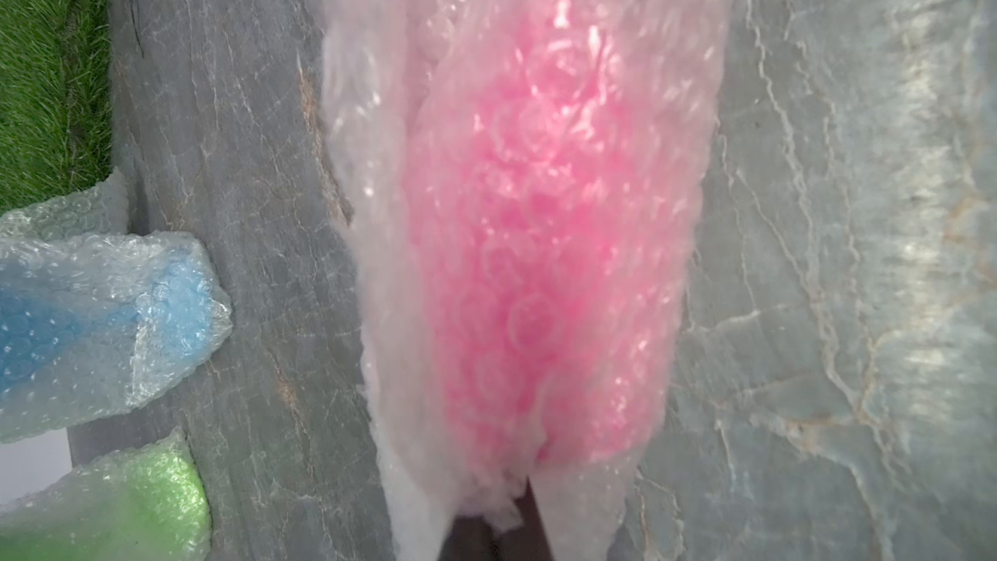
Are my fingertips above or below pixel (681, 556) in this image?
above
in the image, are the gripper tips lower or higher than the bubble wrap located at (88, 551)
higher
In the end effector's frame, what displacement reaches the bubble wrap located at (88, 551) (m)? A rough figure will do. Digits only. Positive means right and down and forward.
[-0.24, 0.17, 0.08]
